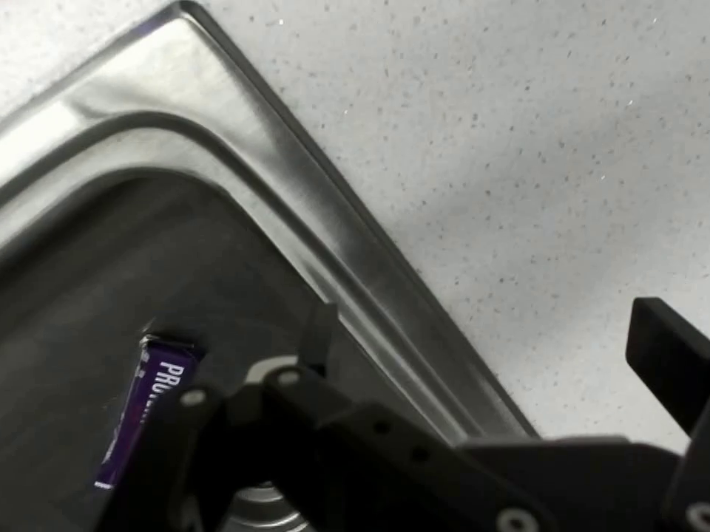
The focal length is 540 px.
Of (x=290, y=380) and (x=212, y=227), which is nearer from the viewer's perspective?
(x=290, y=380)

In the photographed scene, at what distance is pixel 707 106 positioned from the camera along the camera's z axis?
0.294 m

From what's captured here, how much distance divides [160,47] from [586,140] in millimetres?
220

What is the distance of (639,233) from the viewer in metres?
0.315

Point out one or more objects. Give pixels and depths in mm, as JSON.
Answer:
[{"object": "sink", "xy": [200, 82], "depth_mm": 248}, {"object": "basin", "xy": [126, 259], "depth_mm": 400}]

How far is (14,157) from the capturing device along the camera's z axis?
0.248m

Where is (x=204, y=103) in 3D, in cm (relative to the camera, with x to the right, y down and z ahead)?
(-6.9, -7.5, 25.2)

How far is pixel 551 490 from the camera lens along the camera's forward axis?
8.3 cm

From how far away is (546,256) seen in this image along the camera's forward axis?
1.021 feet

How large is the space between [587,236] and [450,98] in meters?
0.118

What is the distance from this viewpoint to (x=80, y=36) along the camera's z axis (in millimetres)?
238

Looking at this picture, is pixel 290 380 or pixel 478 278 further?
pixel 478 278

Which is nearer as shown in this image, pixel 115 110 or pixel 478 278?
pixel 115 110

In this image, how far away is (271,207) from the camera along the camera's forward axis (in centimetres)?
27.6

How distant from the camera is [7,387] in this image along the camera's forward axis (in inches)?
16.53

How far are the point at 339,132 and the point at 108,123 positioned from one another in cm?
10.6

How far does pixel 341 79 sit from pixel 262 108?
0.040m

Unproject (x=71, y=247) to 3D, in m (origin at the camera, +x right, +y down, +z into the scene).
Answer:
(-0.196, -0.013, 0.384)
